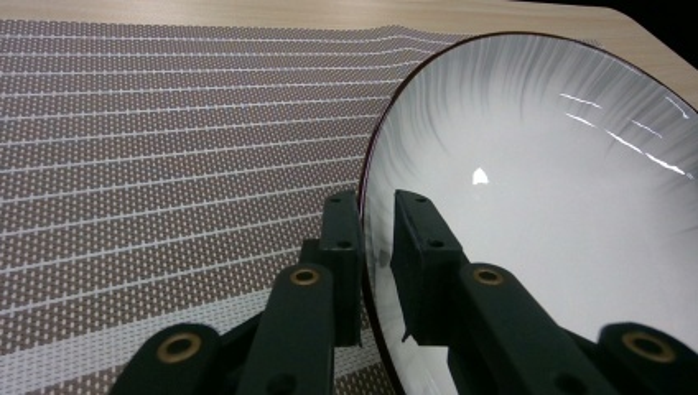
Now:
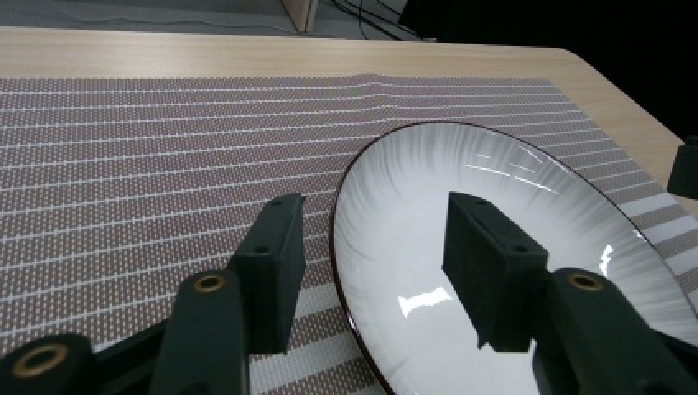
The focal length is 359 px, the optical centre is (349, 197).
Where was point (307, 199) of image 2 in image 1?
[333, 168]
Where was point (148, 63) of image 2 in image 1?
[152, 9]
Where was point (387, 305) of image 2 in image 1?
hidden
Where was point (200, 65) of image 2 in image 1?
[210, 12]
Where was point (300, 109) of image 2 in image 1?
[322, 64]
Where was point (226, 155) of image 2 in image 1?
[239, 112]
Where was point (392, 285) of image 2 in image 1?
hidden
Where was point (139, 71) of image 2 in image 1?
[141, 17]
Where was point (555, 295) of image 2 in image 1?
on the gripper
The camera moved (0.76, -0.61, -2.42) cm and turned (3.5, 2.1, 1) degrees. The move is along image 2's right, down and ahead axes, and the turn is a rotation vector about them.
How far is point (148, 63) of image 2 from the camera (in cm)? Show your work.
Match in image 1: (152, 9)
Lens distortion: small
Without the rotation = (152, 9) rotated by (-3.5, -2.1, -1) degrees = (138, 36)
Shift in y = 36 − 63 = -27 px
Pixels from centre = 36 − 197 = -161 px
Depth = (focal length × move down − pixels from centre × move ahead) / shift = (359 × (-0.61) − (-161) × (-2.42)) / (-27) = (-218.99 − 389.62) / (-27) = -608.61 / (-27) = 22.5 cm
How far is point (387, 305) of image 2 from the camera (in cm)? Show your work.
Match in image 1: hidden, so can't triangulate
Depth ≈ 16.6 cm
